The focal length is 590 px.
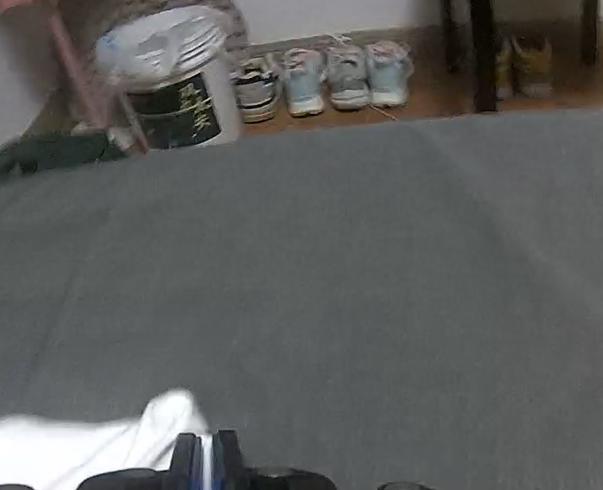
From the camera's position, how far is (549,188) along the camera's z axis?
0.209 metres

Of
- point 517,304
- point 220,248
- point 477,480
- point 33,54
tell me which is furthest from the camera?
point 33,54

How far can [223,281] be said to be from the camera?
206mm

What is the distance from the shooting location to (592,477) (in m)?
0.130

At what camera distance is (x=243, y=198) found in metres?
0.238

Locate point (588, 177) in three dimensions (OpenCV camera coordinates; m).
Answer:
(0.111, -0.028, 0.210)

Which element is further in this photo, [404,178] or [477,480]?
[404,178]

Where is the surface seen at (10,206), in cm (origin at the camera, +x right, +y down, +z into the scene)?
(-14.6, -2.2, 27.5)

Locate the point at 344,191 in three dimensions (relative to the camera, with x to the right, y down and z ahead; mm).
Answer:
(17, -21, 229)

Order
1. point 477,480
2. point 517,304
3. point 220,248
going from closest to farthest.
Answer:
1. point 477,480
2. point 517,304
3. point 220,248

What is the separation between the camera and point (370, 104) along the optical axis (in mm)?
1173

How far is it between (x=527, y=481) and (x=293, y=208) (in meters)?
0.132

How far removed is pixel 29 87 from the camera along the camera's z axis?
4.489ft

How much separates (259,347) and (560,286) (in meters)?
0.098

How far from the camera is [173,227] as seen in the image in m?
0.233

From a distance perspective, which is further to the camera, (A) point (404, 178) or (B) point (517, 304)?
(A) point (404, 178)

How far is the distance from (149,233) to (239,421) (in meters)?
0.099

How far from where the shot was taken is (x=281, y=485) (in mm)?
91

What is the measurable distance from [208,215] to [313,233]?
0.046 meters

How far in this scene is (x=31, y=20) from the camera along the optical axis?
1375mm

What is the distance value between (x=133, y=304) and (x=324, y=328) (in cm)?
7.1

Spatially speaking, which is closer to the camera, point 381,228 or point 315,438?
point 315,438

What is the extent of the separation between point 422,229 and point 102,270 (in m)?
0.122
